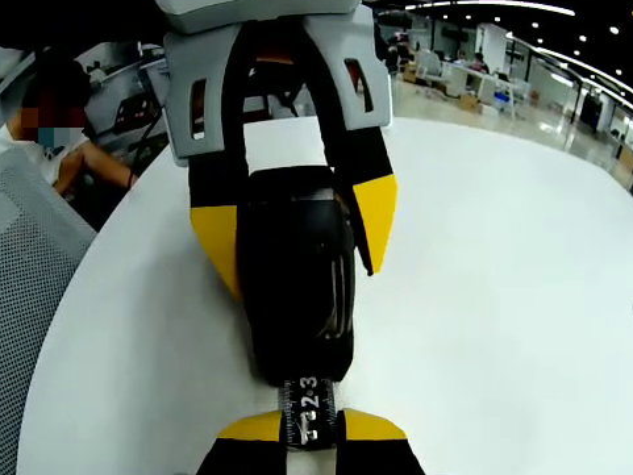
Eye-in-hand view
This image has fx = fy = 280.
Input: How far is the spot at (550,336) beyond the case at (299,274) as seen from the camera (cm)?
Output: around 4.1 cm
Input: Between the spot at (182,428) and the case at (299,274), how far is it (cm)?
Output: around 10.7 cm
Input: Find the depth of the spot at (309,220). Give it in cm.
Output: around 9.8 cm
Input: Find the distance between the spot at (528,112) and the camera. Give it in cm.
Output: around 326.1 cm
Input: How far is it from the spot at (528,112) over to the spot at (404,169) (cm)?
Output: around 492.5 cm
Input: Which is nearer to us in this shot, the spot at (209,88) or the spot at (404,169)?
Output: the spot at (209,88)
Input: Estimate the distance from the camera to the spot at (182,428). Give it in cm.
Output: around 10.8 cm
